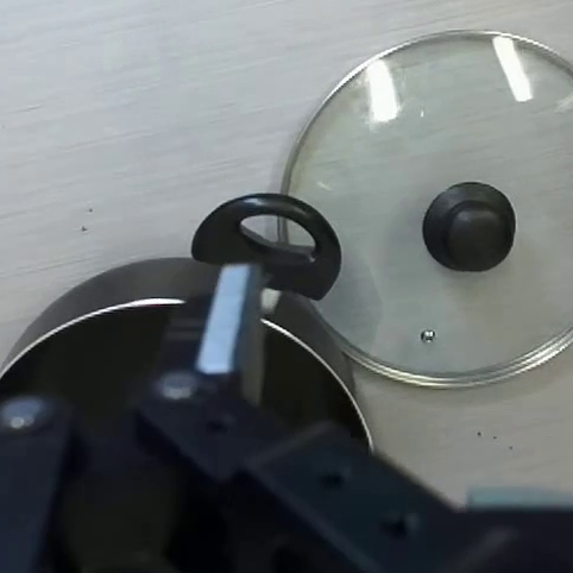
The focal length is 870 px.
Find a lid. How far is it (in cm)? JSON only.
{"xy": [446, 139], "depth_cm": 58.3}
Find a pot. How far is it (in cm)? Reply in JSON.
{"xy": [93, 294], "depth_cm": 54.1}
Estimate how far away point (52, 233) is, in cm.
58.6
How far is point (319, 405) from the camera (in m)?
0.560
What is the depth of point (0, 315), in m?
0.599
